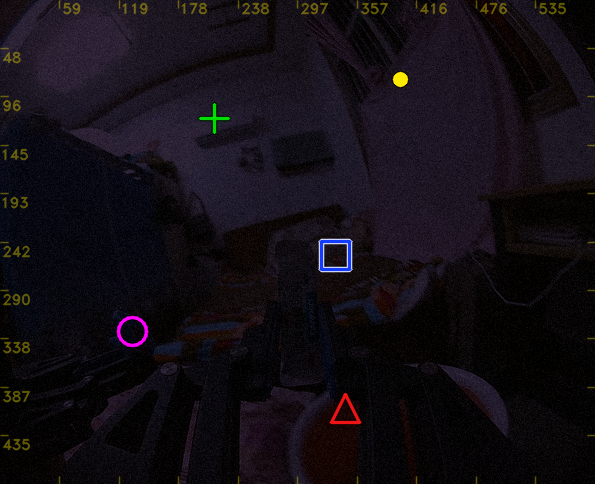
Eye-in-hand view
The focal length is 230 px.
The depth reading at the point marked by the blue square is 2.07 m.
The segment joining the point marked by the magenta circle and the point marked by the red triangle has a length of 0.32 m.
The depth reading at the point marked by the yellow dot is 0.97 m.
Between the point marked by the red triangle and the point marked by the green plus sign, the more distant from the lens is the point marked by the green plus sign.
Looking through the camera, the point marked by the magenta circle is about 0.10 m away.
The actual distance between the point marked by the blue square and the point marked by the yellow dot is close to 1.55 m.
